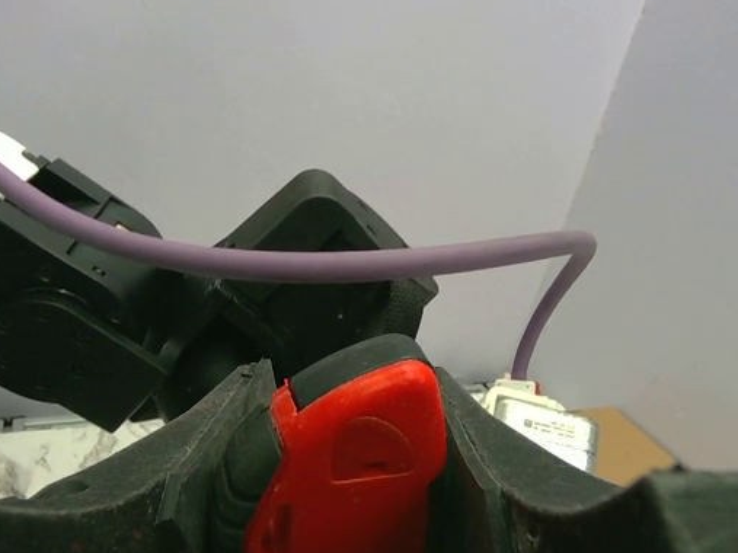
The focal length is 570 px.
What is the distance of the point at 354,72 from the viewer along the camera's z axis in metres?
0.577

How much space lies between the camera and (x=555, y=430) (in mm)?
212

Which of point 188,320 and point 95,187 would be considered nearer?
point 188,320

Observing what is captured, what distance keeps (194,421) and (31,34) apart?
474 mm

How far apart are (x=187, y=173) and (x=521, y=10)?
15.54 inches

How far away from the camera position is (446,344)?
2.650 ft

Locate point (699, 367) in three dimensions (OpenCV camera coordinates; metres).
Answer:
(0.369, 0.101, 0.626)

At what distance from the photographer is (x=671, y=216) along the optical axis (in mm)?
660

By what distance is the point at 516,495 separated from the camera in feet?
0.207

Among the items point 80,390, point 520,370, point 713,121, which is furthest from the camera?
point 713,121

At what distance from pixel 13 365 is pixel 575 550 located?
0.197 meters

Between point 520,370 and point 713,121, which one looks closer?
point 520,370

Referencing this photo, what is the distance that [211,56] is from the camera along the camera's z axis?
516 millimetres

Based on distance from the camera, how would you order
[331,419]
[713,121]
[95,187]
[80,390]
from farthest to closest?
[713,121], [95,187], [80,390], [331,419]

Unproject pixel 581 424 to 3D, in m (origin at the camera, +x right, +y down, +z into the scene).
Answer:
(0.082, 0.057, 0.217)

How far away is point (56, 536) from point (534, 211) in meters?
0.768

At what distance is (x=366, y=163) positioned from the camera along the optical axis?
0.628m

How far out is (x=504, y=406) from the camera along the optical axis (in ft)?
0.709

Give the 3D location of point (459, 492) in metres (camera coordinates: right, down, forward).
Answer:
(0.014, 0.034, 0.087)

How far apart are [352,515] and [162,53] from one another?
50.3 cm

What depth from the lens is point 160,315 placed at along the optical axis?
0.691 feet

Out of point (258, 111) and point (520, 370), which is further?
point (258, 111)

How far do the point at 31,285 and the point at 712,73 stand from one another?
0.684 m
